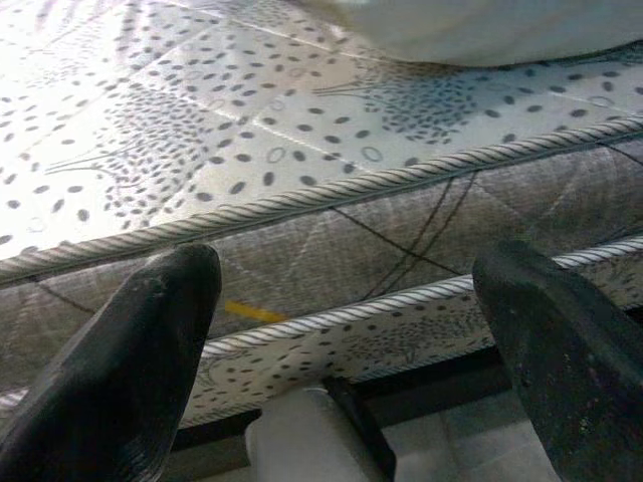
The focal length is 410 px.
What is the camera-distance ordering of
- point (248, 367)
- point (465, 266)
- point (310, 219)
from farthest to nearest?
1. point (248, 367)
2. point (465, 266)
3. point (310, 219)

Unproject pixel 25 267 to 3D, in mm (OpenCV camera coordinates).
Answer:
(-134, 12, 182)

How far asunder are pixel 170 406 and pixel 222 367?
189 millimetres

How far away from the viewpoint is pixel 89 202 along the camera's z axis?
203 millimetres

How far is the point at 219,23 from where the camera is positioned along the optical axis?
0.306 meters

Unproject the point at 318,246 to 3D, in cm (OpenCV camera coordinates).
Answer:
(-0.3, 0.2, 19.8)

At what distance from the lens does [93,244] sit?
185mm

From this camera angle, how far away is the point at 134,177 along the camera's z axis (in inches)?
8.31

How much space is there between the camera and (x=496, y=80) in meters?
0.237

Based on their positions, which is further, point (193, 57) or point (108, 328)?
point (193, 57)

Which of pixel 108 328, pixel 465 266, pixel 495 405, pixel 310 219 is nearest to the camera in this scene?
pixel 108 328

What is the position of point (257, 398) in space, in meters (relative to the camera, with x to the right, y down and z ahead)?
(-0.051, 0.119, 0.310)

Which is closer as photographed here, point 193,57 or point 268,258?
point 268,258

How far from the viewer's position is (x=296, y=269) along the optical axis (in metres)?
0.201

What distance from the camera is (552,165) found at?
0.201 metres

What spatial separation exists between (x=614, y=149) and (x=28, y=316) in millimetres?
293

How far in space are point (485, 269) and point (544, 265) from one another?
0.053ft

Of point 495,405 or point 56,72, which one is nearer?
point 56,72

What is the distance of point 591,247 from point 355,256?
0.458ft

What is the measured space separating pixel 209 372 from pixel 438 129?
198 millimetres

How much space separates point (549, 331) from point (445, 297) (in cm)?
17.1

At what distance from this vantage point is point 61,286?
18.6cm

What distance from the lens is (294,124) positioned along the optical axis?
0.743ft
